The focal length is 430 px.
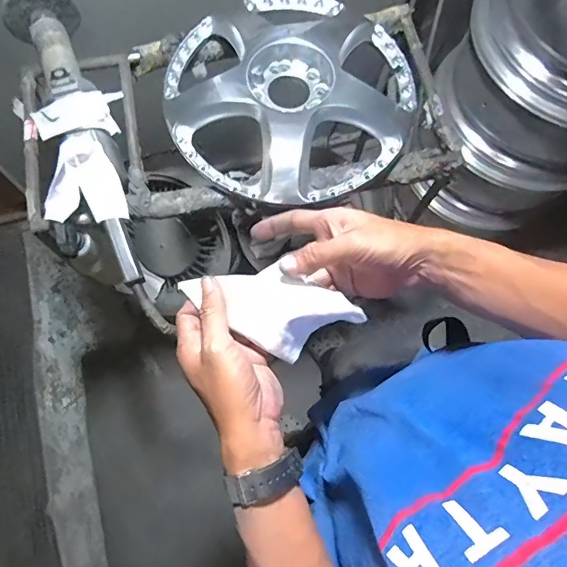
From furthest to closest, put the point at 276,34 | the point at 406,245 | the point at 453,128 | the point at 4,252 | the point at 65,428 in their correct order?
the point at 4,252 → the point at 65,428 → the point at 453,128 → the point at 276,34 → the point at 406,245

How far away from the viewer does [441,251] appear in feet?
1.277

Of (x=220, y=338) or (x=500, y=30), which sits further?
(x=500, y=30)

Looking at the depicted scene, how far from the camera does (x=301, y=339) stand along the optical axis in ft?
1.339

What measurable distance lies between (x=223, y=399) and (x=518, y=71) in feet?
2.930

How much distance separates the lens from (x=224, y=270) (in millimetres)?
1127

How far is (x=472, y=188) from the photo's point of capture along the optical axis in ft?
3.751

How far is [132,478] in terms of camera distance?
4.050 ft

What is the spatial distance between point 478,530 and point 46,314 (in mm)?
1379

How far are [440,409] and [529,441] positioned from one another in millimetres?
99

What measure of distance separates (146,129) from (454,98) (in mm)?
829

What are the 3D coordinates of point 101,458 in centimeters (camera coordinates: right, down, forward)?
(-54.7, 52.7, 121.8)

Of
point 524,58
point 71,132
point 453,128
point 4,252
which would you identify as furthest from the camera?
point 4,252

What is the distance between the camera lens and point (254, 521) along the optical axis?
32.8cm

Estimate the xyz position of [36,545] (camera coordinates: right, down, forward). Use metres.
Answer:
(-0.691, 0.733, 1.109)

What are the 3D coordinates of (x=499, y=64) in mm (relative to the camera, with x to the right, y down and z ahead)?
(427, -434, 907)

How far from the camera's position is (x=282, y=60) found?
75.5 cm

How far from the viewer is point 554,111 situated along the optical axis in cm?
88.7

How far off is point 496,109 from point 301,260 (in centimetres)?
79.6

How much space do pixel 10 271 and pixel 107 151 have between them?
953 mm

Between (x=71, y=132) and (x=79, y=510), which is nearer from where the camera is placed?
(x=71, y=132)

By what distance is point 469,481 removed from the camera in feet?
0.880

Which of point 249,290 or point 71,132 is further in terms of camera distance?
point 71,132
